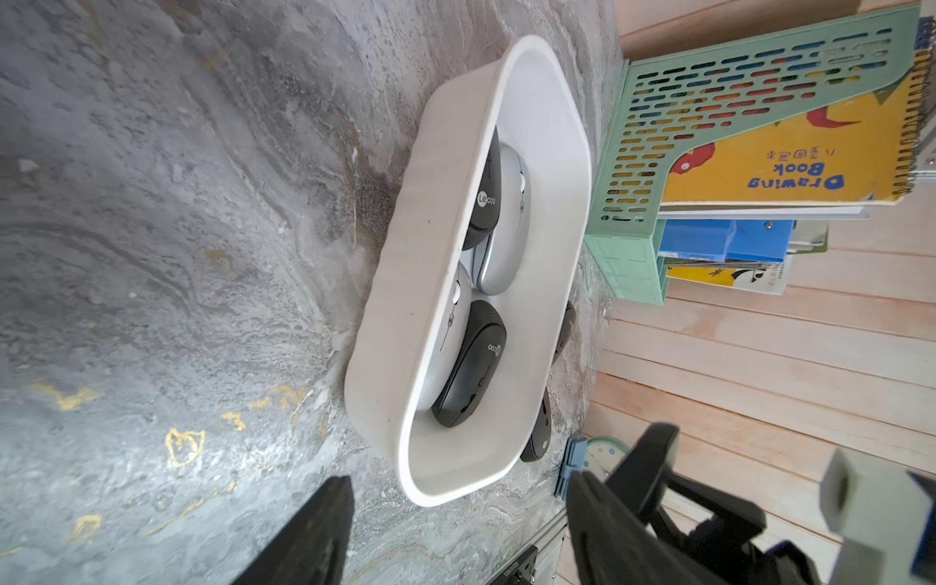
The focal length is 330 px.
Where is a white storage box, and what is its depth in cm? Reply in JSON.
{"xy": [515, 94], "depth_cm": 20.0}
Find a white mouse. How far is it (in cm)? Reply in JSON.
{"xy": [453, 325], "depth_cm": 21.6}
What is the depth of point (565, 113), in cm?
21.6
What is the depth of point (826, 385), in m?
0.539
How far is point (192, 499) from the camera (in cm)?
14.0
